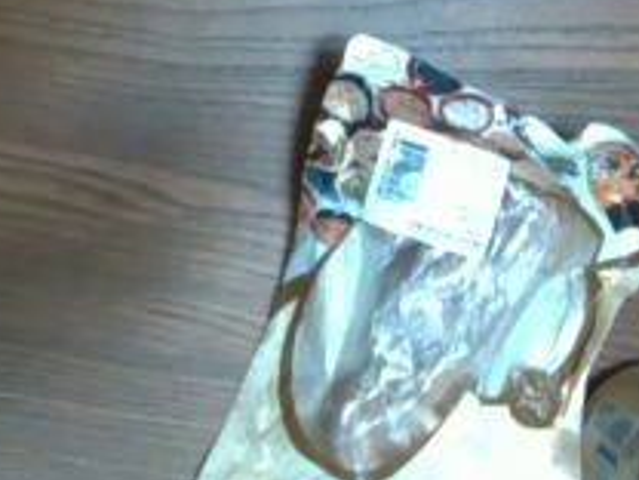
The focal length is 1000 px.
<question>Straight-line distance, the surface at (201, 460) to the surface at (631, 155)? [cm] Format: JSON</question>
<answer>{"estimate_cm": 20.6}</answer>
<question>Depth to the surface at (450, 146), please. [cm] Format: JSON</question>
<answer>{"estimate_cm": 37.1}</answer>
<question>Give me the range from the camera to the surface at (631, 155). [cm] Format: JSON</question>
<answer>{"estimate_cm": 38.7}</answer>
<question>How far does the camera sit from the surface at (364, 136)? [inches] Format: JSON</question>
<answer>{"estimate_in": 14.5}</answer>
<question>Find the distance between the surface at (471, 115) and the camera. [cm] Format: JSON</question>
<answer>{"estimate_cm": 37.3}</answer>
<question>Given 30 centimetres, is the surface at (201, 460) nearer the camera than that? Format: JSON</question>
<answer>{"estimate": false}</answer>
